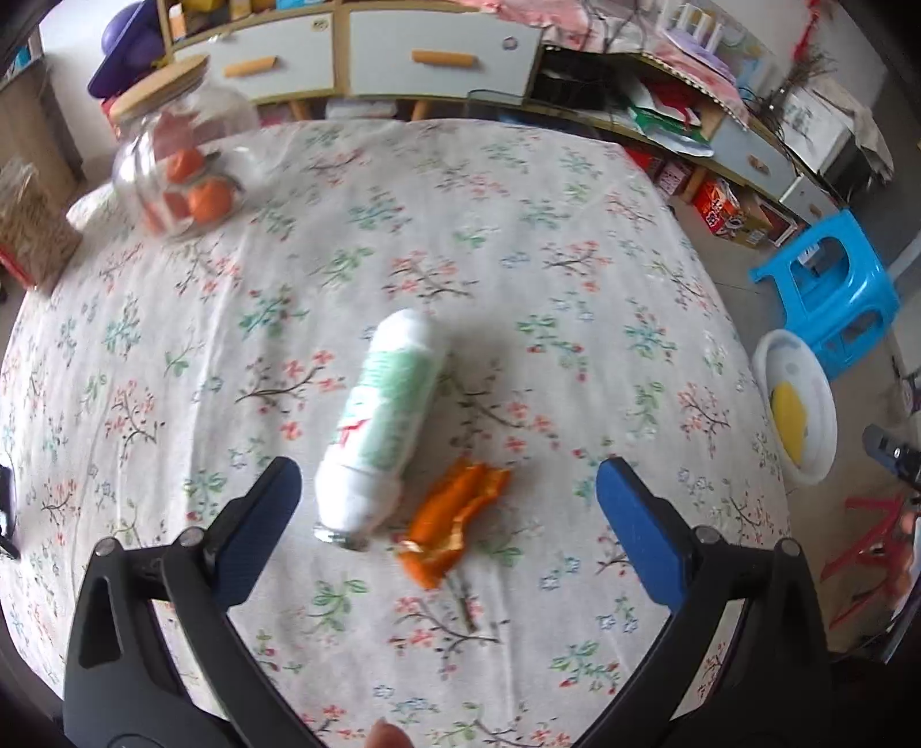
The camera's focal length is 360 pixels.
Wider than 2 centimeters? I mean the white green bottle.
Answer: yes
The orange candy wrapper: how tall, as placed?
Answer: approx. 2.1 centimeters
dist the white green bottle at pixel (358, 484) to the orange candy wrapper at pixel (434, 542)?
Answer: approx. 4.4 centimeters
